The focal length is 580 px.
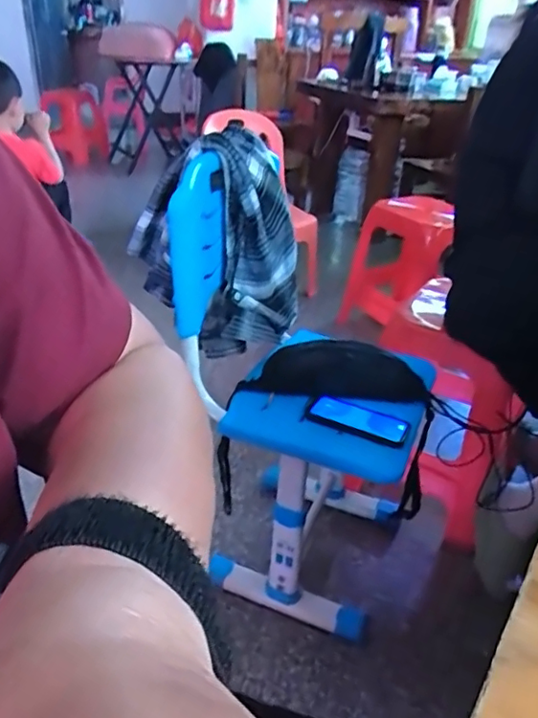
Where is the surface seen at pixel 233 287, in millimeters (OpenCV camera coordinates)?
(-64, -127, 1027)

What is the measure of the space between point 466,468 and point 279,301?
46.5cm

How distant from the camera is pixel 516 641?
0.770ft

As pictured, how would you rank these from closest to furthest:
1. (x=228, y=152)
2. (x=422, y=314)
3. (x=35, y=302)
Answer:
(x=35, y=302) < (x=228, y=152) < (x=422, y=314)

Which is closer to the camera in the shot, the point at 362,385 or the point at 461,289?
the point at 362,385

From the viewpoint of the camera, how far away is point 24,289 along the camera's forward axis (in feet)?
0.688

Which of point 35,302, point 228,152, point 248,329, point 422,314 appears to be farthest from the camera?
point 422,314

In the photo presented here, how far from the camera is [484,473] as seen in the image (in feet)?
3.429

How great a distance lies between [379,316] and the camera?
1.964 metres

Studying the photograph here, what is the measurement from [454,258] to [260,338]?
1.352 ft

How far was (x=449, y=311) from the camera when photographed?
120.0cm

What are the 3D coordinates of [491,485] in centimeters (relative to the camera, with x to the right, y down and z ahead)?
(40.6, 23.1, 104.8)

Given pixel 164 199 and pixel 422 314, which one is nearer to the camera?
pixel 164 199

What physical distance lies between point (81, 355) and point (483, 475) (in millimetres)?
958

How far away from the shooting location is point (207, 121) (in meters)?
2.437

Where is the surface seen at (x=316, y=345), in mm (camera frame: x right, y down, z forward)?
(85, -25, 1030)

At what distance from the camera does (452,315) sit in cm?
119.8

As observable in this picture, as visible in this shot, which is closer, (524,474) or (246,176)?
(246,176)

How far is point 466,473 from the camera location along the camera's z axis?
1.068 m

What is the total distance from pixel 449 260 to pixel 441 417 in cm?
32.3

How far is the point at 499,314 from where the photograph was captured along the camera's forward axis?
108.2 cm

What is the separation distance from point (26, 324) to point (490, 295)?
1.016 m

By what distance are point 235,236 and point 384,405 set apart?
39.4 cm
